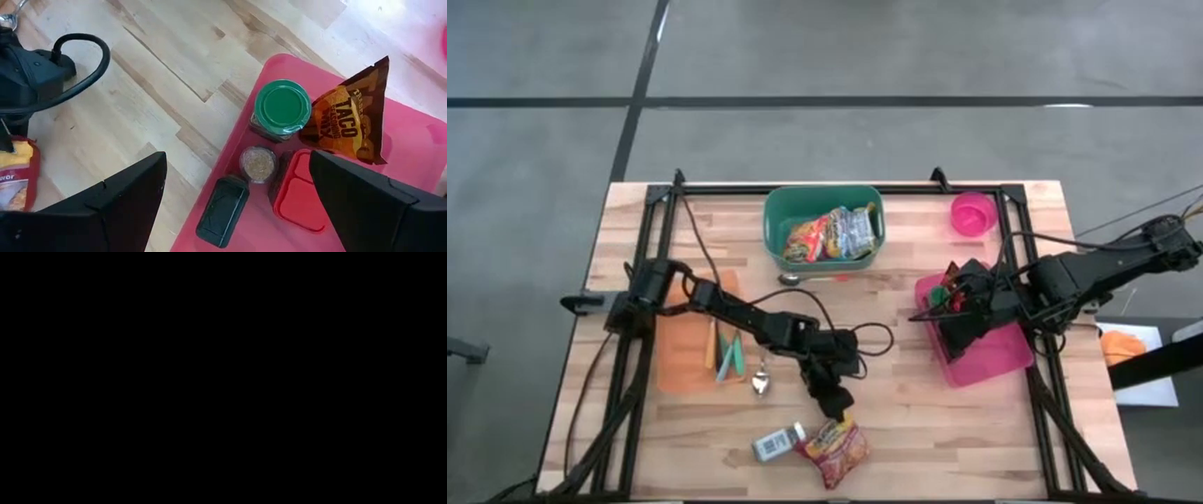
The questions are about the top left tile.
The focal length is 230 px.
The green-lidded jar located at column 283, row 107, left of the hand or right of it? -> right
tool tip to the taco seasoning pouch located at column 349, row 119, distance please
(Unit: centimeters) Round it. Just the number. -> 14
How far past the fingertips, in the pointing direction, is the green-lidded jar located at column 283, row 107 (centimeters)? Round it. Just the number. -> 8
